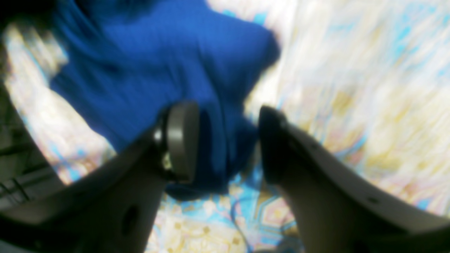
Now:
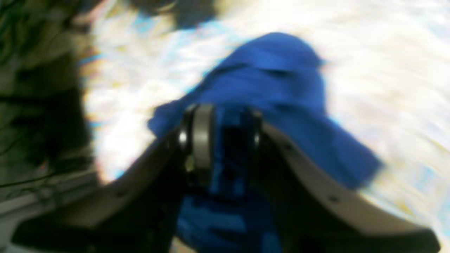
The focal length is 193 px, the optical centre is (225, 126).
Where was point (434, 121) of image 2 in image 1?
out of view
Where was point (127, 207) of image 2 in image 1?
on the gripper
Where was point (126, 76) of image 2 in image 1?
[32, 62]
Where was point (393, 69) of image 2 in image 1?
out of view
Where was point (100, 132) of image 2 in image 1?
[32, 123]
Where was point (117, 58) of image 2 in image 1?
[20, 49]
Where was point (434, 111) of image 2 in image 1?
out of view
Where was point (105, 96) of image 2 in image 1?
[23, 88]
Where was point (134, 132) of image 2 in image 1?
[59, 109]
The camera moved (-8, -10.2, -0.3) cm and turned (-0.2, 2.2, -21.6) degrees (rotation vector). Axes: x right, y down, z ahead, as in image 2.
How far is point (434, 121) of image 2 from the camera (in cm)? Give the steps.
Same point in image 1: out of view, so can't triangulate
Depth ≈ 18.4 cm
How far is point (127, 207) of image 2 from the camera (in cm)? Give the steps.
Same point in image 1: it moves with the camera, so can't triangulate
Depth ≈ 5.3 cm
